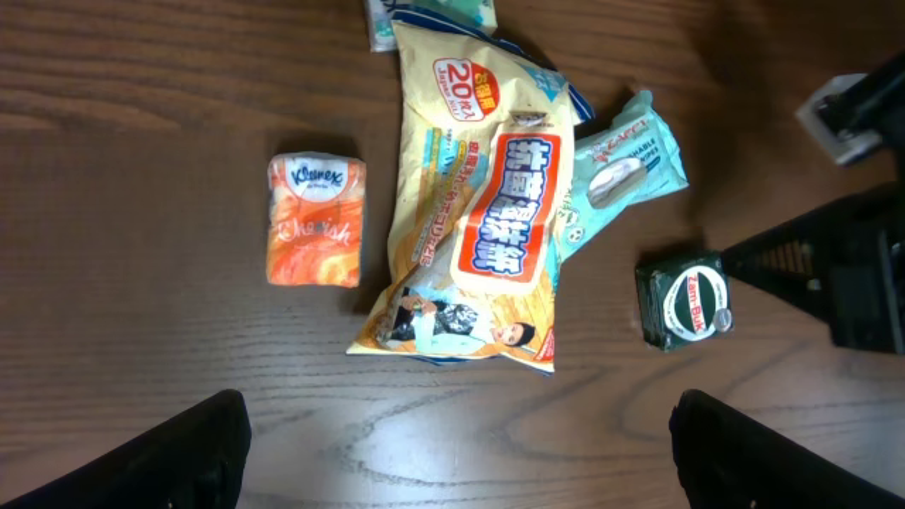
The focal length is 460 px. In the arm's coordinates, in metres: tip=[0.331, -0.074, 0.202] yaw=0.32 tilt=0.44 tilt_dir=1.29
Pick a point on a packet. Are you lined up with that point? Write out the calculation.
Packet: at (316, 178)
Going straight down, the gripper lands at: (371, 274)
Error right in the image: about -0.033 m
Error up in the image: about 0.059 m
Image right, in the arm's axes = (cos(yaw), sin(yaw)) = (cos(0.32), sin(0.32)) = (0.949, 0.315)
Image up, in the arm's axes = (-sin(yaw), cos(yaw)) = (-0.315, 0.949)
Move = error right * image right + error up * image up = -0.033 * (0.949, 0.315) + 0.059 * (-0.315, 0.949) = (-0.050, 0.046) m
Goal = tip + move = (0.331, -0.074) + (-0.050, 0.046) = (0.281, -0.028) m
Length of the move = sqrt((-0.050)^2 + 0.046^2) = 0.068 m
Lined up (within 0.02 m)? 0.068 >= 0.02, so no
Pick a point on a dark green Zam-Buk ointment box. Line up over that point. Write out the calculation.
Dark green Zam-Buk ointment box: at (683, 283)
Going straight down, the gripper lands at: (371, 274)
Error right in the image: about 0.211 m
Error up in the image: about -0.006 m
Image right, in the arm's axes = (cos(yaw), sin(yaw)) = (cos(0.32), sin(0.32)) = (0.949, 0.315)
Image up, in the arm's axes = (-sin(yaw), cos(yaw)) = (-0.315, 0.949)
Move = error right * image right + error up * image up = 0.211 * (0.949, 0.315) + (-0.006) * (-0.315, 0.949) = (0.202, 0.061) m
Goal = tip + move = (0.331, -0.074) + (0.202, 0.061) = (0.533, -0.013) m
Length of the move = sqrt(0.202^2 + 0.061^2) = 0.211 m
Lined up already (within 0.02 m)? 0.211 >= 0.02, so no
